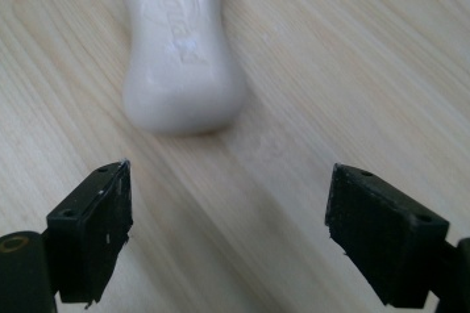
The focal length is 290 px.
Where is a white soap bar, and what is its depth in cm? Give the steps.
Position in the image: (184, 84)
Opposite edges: (129, 67), (238, 67)
Apparent size = 238 - 129 = 109 px
Real size: about 4.4 cm
Depth = focal length * real size / apparent size = 290 * 4.4 / 109 = 11.7 cm
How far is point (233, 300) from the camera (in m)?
0.124
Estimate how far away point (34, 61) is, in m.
0.139
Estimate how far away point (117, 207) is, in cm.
8.3
